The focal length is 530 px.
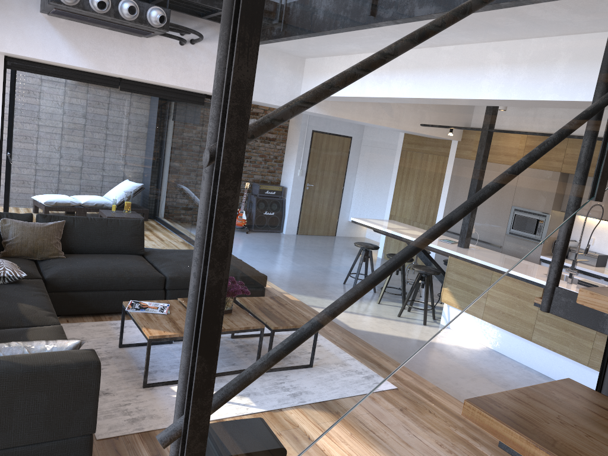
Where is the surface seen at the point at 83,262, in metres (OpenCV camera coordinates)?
(-1.89, 0.22, 4.51)

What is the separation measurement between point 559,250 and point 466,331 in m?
5.15

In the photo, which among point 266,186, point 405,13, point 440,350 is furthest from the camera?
point 440,350

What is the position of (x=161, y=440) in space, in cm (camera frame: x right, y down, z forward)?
(-18, 26, 67)

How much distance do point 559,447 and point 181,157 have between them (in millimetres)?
6329

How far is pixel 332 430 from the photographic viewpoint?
3171mm

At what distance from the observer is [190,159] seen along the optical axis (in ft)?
21.9

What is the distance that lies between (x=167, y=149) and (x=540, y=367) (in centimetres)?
488

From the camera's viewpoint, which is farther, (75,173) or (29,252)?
(75,173)

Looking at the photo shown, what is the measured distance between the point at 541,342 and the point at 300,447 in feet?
16.3

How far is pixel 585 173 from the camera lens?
3.29ft

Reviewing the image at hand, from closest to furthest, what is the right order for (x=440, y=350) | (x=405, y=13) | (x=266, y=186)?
(x=266, y=186) → (x=405, y=13) → (x=440, y=350)

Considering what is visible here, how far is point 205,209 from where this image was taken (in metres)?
0.65

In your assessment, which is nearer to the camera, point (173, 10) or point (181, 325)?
point (181, 325)

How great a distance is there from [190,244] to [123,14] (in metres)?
3.09

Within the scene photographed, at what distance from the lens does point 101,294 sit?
4.32 metres

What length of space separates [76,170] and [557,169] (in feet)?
20.7

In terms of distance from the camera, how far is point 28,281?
3856 millimetres

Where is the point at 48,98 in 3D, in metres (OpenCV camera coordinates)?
(-2.96, -1.59, 6.12)

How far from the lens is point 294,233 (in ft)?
2.23

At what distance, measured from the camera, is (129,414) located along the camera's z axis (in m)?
3.00

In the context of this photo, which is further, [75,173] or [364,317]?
[75,173]

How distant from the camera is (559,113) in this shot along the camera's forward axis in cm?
92
